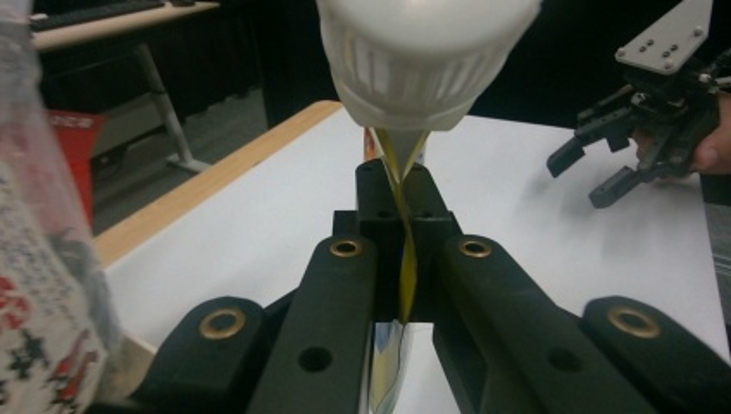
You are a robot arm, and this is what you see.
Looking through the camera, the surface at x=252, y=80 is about 108.8 in away.
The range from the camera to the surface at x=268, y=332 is 2.5 in.
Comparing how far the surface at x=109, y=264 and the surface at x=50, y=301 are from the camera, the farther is the surface at x=109, y=264.
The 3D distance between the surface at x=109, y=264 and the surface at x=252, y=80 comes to 104.0 in.
